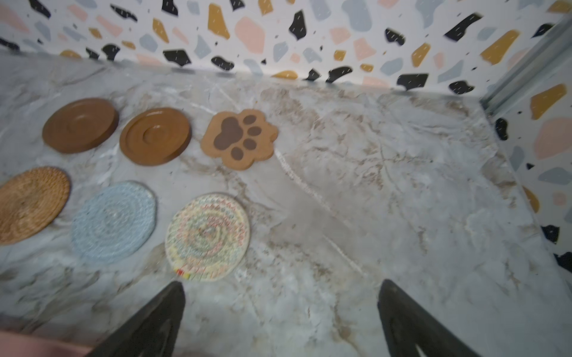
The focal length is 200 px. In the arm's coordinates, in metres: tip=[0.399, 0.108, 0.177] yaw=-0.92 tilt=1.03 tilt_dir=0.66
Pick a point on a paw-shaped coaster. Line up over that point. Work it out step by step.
Paw-shaped coaster: pixel (239, 138)
Spot straight below the gripper: (279, 303)
Offset right in the picture ≈ -0.068 m
Offset up in the picture ≈ 0.221 m
Picture right, in the arm's axes = (cos(yaw), sin(yaw)) = (cos(-0.92), sin(-0.92)) = (0.606, -0.796)
Picture up, in the arm's axes = (-sin(yaw), cos(yaw)) = (0.796, 0.606)
Move = offset right · picture right + offset up · picture up = -0.068 · (0.606, -0.796) + 0.221 · (0.796, 0.606) = (0.135, 0.188) m
New position = tip + move = (0.399, 0.108) + (0.135, 0.188) = (0.534, 0.296) m
Distance to move = √(0.135² + 0.188²) = 0.231 m
Lined up before the move (within 0.02 m)? 0.231 ≥ 0.02, so no
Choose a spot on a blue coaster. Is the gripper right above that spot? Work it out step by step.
Blue coaster: pixel (114, 221)
Spot straight below the gripper: (279, 303)
Offset right in the picture ≈ -0.222 m
Offset up in the picture ≈ 0.088 m
Picture right, in the arm's axes = (cos(yaw), sin(yaw)) = (cos(-0.92), sin(-0.92)) = (0.606, -0.796)
Picture up, in the arm's axes = (-sin(yaw), cos(yaw)) = (0.796, 0.606)
Move = offset right · picture right + offset up · picture up = -0.222 · (0.606, -0.796) + 0.088 · (0.796, 0.606) = (-0.064, 0.230) m
New position = tip + move = (0.399, 0.108) + (-0.064, 0.230) = (0.335, 0.338) m
Distance to move = √((-0.064)² + 0.230²) = 0.239 m
Lined up (within 0.02 m)? 0.239 ≥ 0.02, so no
